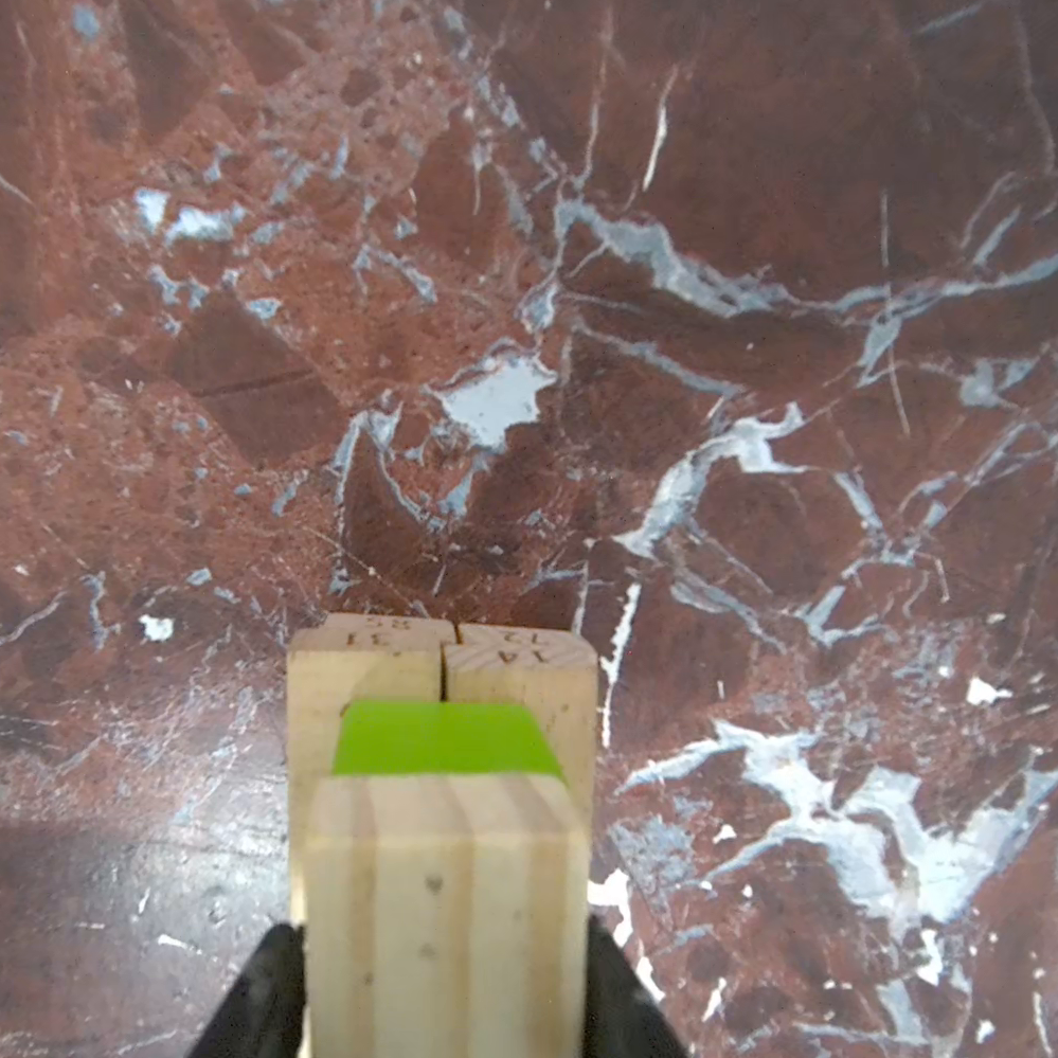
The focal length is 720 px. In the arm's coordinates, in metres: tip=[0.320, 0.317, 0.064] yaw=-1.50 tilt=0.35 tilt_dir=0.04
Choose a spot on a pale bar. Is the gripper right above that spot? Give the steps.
Pale bar: pixel (441, 1008)
Where the gripper would land: (419, 959)
Offset right in the picture ≈ 0.003 m
Offset up in the picture ≈ 0.009 m, after correcting for the viewing angle (in raw pixels, the point is below the landing spot)
Picture right, in the arm's axes = (cos(yaw), sin(yaw)) = (cos(-1.50), sin(-1.50)) = (0.071, -0.997)
Picture up, in the arm's axes = (-sin(yaw), cos(yaw)) = (0.997, 0.071)
Move = offset right × picture right + offset up × picture up = 0.003 × (0.071, -0.997) + 0.009 × (0.997, 0.071) = (0.009, -0.002) m
Goal = tip + move = (0.320, 0.317) + (0.009, -0.002) = (0.329, 0.315) m
Distance to move = √(0.009² + (-0.002)²) = 0.009 m
Lined up (within 0.02 m)? 0.009 < 0.02, so yes
